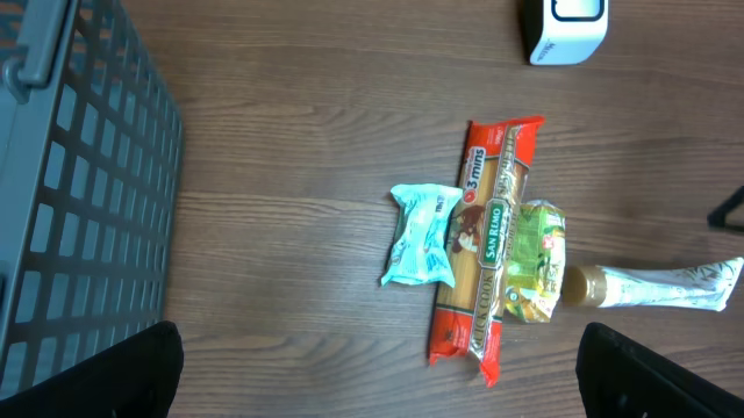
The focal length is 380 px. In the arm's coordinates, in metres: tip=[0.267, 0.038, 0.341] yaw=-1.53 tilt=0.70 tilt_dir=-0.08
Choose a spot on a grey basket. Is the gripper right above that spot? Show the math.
Grey basket: at (91, 139)
Going straight down, the gripper lands at: (341, 311)
Offset right in the image ≈ -0.179 m
Offset up in the image ≈ 0.116 m
Image right, in the arm's axes = (cos(yaw), sin(yaw)) = (cos(-1.53), sin(-1.53)) = (0.041, -0.999)
Image up, in the arm's axes = (-sin(yaw), cos(yaw)) = (0.999, 0.041)
Move = offset right * image right + offset up * image up = -0.179 * (0.041, -0.999) + 0.116 * (0.999, 0.041) = (0.109, 0.184) m
Goal = tip + move = (0.267, 0.038) + (0.109, 0.184) = (0.376, 0.222) m
Length of the move = sqrt(0.109^2 + 0.184^2) = 0.214 m
Lined up (within 0.02 m)? 0.214 >= 0.02, so no
